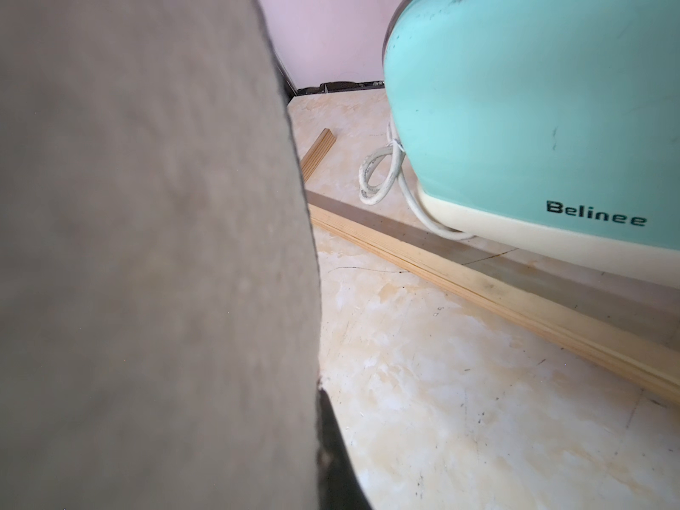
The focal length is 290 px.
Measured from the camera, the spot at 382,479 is 22.3cm away.
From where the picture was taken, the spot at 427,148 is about 22.5cm away.
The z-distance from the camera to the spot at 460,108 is 18.0cm.
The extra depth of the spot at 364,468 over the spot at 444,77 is 6.1cm.
